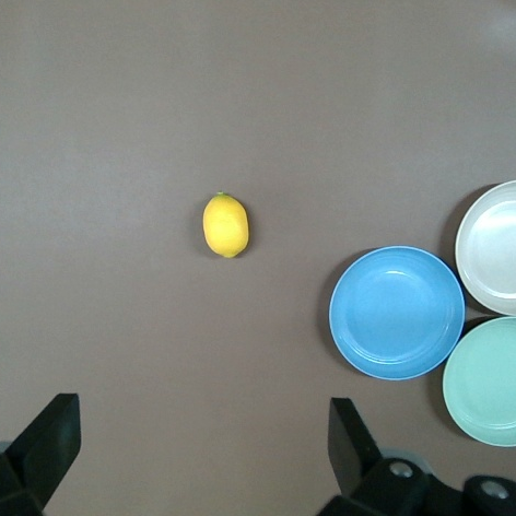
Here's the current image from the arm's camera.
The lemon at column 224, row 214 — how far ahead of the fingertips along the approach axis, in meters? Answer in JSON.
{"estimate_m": 0.417}
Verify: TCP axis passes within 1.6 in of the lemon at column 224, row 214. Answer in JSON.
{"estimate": false}
